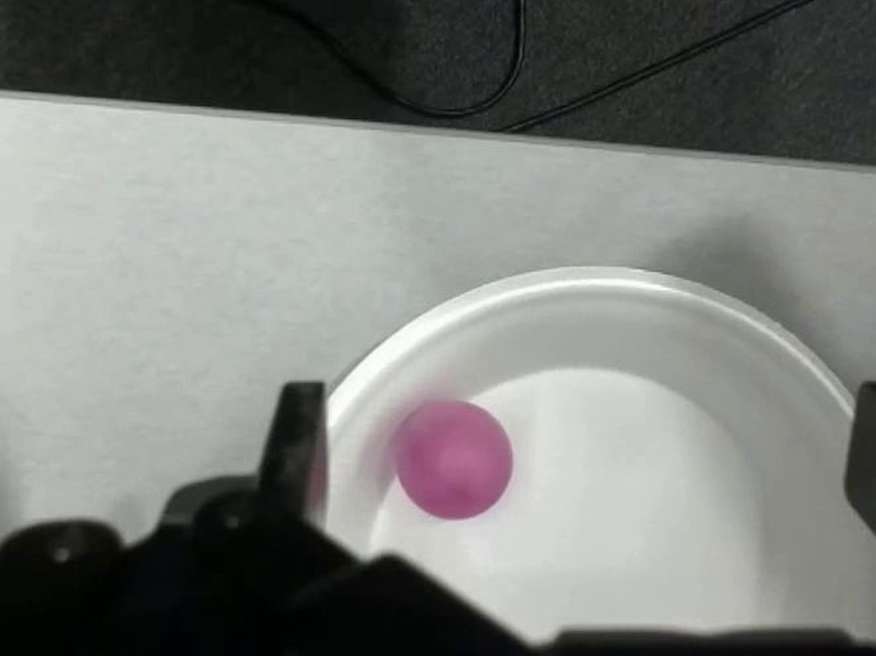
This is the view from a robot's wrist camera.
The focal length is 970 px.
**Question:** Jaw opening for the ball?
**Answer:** 4.1 centimeters

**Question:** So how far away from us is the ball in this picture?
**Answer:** 31.8 centimeters

